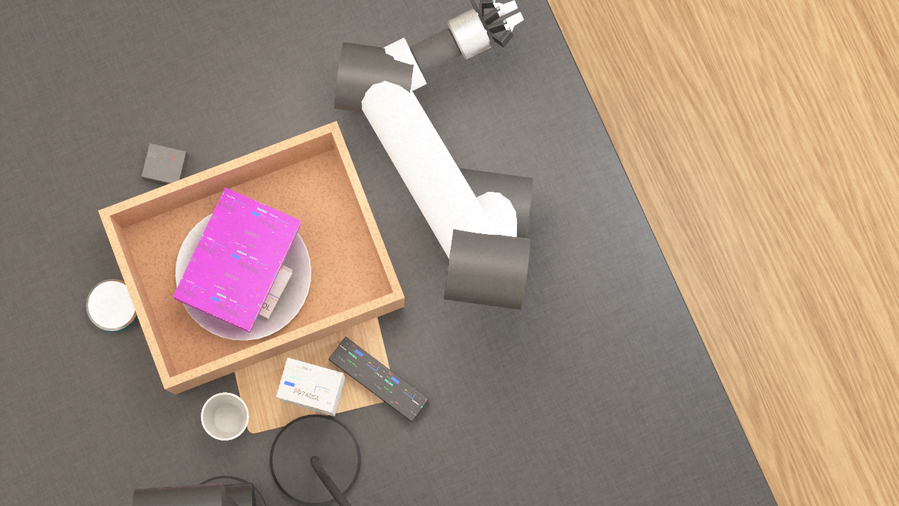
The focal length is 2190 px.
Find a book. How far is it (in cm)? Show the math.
Pixel: (237, 260)
Endpoints: (211, 315), (263, 205)
Size in the image = sqrt((263 - 211)^2 + (315 - 205)^2) = 122 px
Real size: about 19.5 cm
Depth = focal length * real size / size in the image = 2190 * 19.5 / 122 = 350.0 cm
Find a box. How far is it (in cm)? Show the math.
Pixel: (164, 164)
Endpoints: (144, 161), (185, 170)
Size in the image = sqrt((185 - 144)^2 + (170 - 161)^2) = 42 px
Real size: about 6.8 cm
Depth = focal length * real size / size in the image = 2190 * 6.8 / 42 = 354.6 cm
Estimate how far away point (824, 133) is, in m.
4.576
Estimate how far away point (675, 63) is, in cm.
458.4
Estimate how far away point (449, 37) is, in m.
3.404
